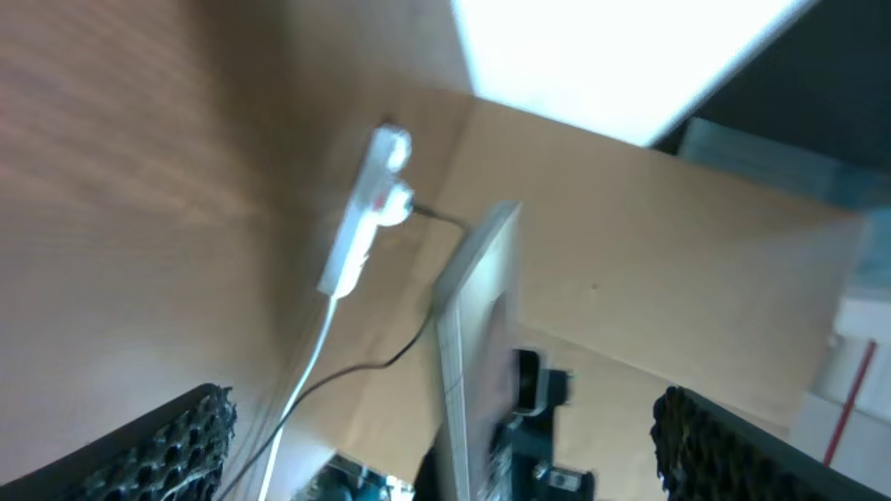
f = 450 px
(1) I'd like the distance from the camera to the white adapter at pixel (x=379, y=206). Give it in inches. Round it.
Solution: 20 inches
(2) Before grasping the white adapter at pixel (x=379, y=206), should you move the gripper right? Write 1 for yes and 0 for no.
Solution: 0
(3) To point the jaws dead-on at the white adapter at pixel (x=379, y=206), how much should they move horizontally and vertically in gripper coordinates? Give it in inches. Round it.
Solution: 3 inches to the left and 4 inches down
